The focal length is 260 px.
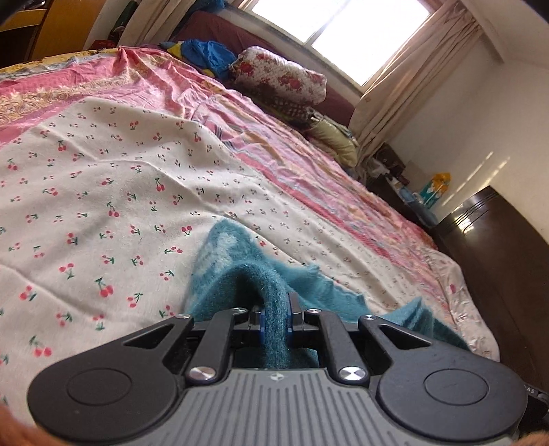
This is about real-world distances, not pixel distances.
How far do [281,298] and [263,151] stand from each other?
54.7cm

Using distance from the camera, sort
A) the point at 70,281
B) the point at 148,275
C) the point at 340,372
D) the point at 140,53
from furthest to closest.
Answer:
the point at 140,53 → the point at 148,275 → the point at 70,281 → the point at 340,372

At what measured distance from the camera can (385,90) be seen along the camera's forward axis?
5.726ft

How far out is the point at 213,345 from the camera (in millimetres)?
74

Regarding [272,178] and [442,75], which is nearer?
[272,178]

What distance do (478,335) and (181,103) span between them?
4.177ft

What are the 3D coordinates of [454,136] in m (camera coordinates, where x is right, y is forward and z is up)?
(1.609, 1.753, 0.917)

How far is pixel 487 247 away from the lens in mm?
1111

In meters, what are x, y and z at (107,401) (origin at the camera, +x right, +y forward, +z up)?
(-0.040, 0.041, -0.039)

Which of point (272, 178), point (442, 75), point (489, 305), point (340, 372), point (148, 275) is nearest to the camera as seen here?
point (340, 372)

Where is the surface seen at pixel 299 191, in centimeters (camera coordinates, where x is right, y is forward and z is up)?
(5.3, 59.3, 10.8)

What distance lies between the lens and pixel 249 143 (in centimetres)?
60.0

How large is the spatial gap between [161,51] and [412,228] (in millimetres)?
1530

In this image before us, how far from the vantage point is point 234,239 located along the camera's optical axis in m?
0.239

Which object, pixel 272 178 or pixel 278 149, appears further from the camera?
pixel 278 149

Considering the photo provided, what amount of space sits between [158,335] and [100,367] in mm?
31

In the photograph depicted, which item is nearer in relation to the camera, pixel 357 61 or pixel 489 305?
pixel 489 305

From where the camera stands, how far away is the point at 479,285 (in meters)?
1.044

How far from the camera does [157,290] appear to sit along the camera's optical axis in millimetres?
203

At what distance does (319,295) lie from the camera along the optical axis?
0.345 m

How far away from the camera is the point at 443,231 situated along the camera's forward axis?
143.7 cm

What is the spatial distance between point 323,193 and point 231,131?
0.287 m

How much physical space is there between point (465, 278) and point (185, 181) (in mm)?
1483
